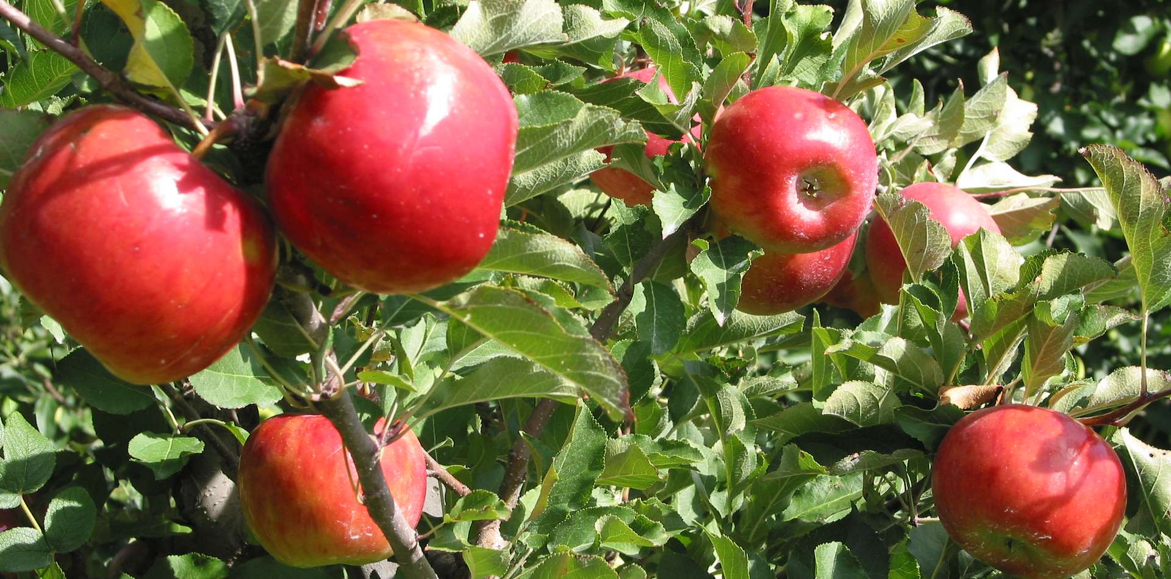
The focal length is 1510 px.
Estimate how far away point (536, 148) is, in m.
0.497
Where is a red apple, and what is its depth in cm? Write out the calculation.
Pixel: (396, 163)
Edges: (347, 282), (450, 39)
Span in pixels = sqrt((450 - 347)^2 + (282 - 39)^2) = 264 px
True span ≈ 7.8 cm
Distance = focal length * true span / span in pixels = 1510 * 7.8 / 264 = 44.6 cm
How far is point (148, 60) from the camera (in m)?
0.457
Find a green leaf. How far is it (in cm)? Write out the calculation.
Pixel: (542, 342)
Edges: (418, 297), (629, 393)
Span in pixels = sqrt((629 - 418)^2 + (393 - 297)^2) = 232 px
True span ≈ 7.3 cm
Distance = focal length * true span / span in pixels = 1510 * 7.3 / 232 = 47.5 cm
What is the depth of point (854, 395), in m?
0.673
